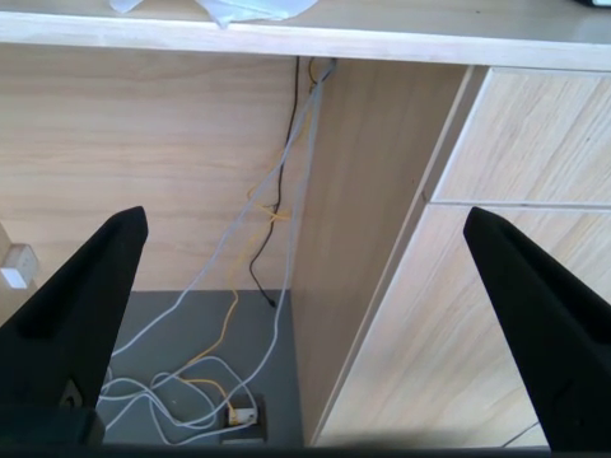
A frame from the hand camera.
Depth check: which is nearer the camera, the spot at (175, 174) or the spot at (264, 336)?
spot at (175, 174)
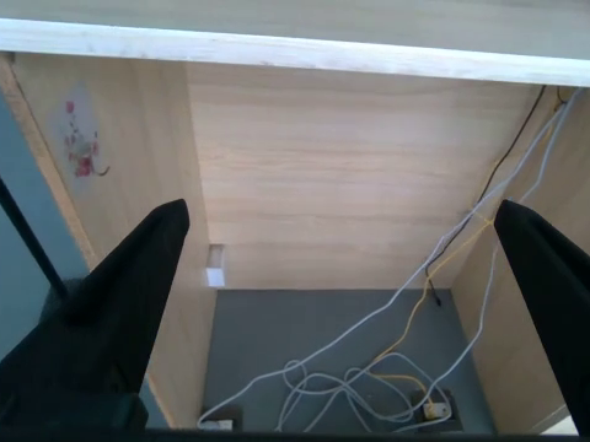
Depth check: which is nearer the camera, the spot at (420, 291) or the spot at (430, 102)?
spot at (430, 102)
